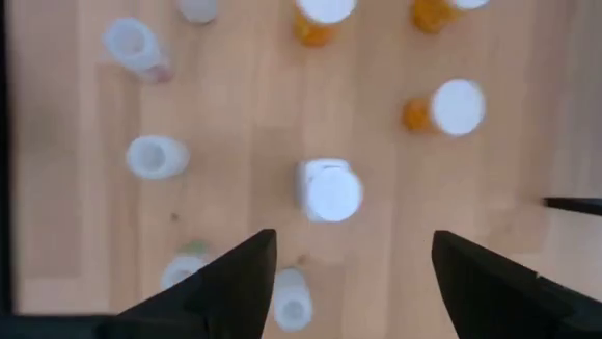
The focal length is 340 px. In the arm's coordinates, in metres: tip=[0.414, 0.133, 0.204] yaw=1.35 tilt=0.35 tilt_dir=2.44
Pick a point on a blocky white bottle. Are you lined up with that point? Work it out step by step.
Blocky white bottle: pixel (329, 191)
Where the gripper would land: (307, 204)
Offset right in the image ≈ 0.015 m
Offset up in the image ≈ 0.009 m
Image right, in the arm's axes = (cos(yaw), sin(yaw)) = (cos(1.35), sin(1.35)) = (0.219, 0.976)
Image up, in the arm's axes = (-sin(yaw), cos(yaw)) = (-0.976, 0.219)
Move = offset right * image right + offset up * image up = 0.015 * (0.219, 0.976) + 0.009 * (-0.976, 0.219) = (-0.005, 0.017) m
New position = tip + move = (0.414, 0.133) + (-0.005, 0.017) = (0.409, 0.150) m
Distance to move = sqrt((-0.005)^2 + 0.017^2) = 0.018 m
Lined up (within 0.02 m)? 0.018 < 0.02, so yes
